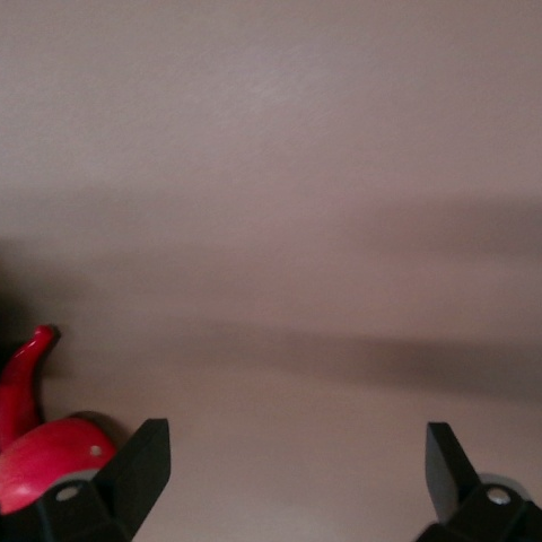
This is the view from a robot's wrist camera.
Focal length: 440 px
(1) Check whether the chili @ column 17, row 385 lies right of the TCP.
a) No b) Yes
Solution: a
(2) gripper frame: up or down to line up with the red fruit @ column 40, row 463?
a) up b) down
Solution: b
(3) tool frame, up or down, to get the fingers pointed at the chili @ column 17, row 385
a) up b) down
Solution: b
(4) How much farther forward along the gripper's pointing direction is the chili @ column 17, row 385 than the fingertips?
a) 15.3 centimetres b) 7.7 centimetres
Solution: a
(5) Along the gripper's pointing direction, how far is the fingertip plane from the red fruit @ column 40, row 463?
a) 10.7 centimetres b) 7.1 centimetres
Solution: a
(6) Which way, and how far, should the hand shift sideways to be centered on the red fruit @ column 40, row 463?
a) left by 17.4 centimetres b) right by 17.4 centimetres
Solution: a
